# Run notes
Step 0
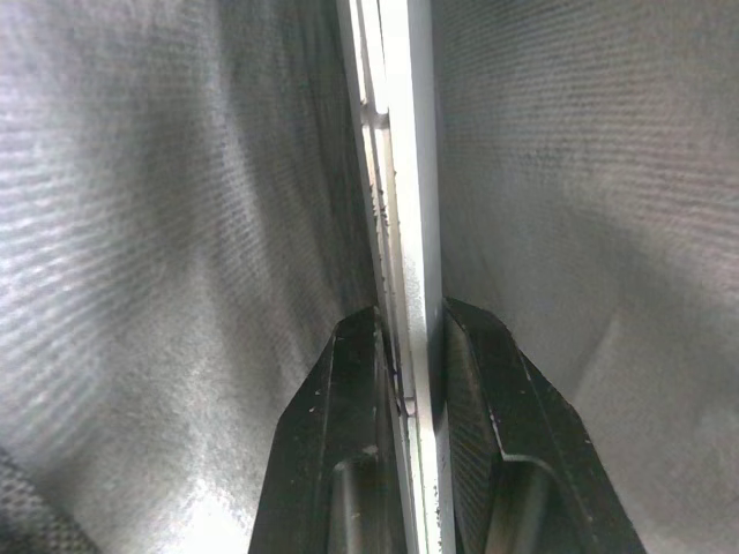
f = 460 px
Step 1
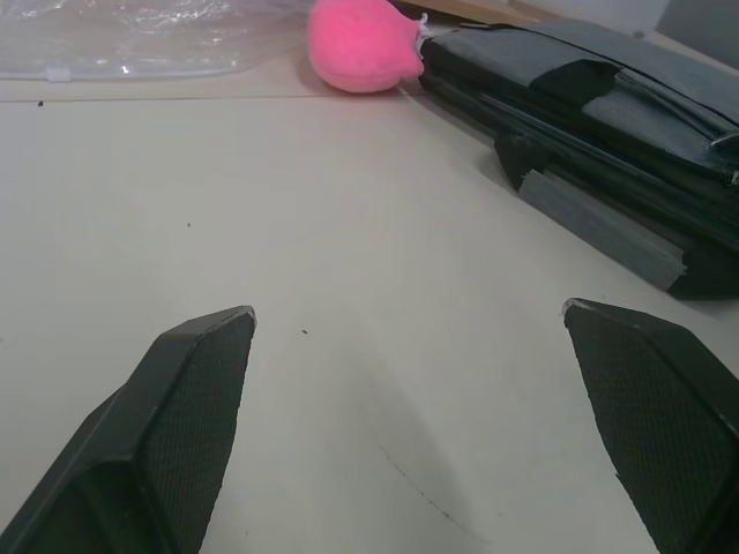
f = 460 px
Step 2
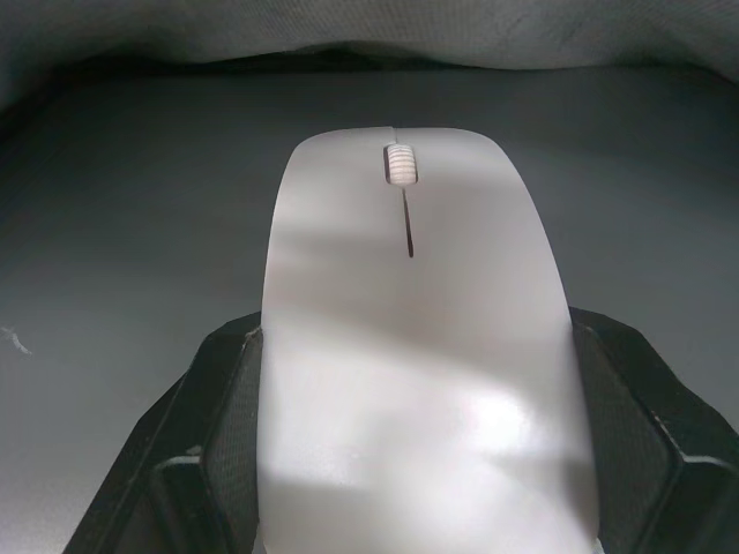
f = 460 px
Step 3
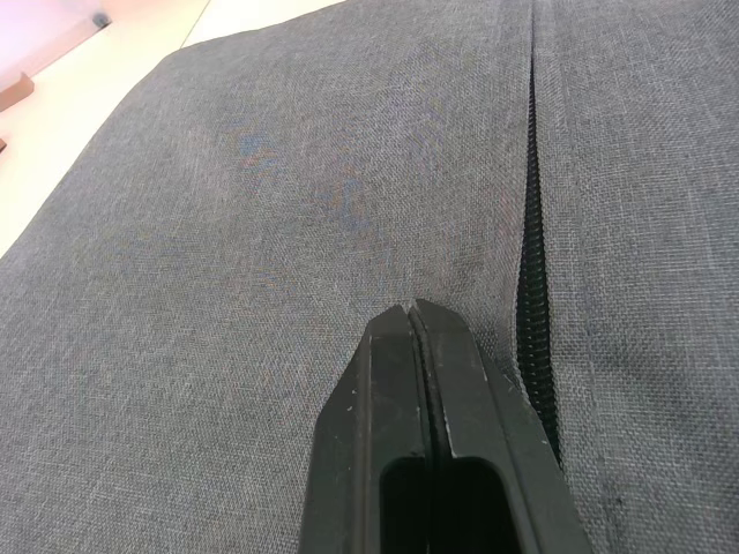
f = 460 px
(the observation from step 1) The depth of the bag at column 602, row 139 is 27.3cm.
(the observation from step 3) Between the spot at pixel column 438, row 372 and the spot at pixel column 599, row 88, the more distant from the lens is the spot at pixel column 599, row 88.
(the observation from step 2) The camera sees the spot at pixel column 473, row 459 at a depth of 7.2cm.
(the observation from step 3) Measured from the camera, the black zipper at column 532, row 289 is 8.5cm away.
